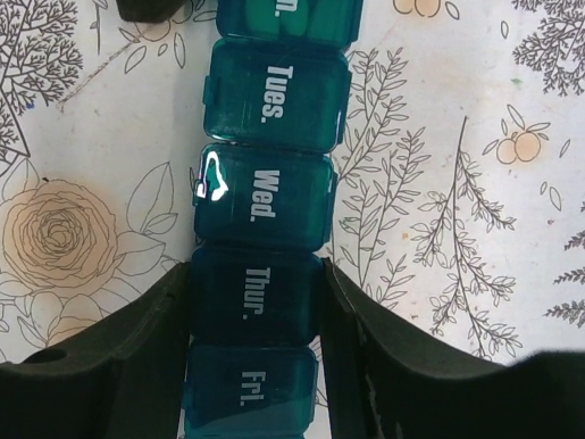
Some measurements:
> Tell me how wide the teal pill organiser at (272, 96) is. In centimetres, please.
2.8 cm
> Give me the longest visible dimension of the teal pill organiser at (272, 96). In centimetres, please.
4.0 cm
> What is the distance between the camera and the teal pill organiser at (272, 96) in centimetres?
12.4 cm
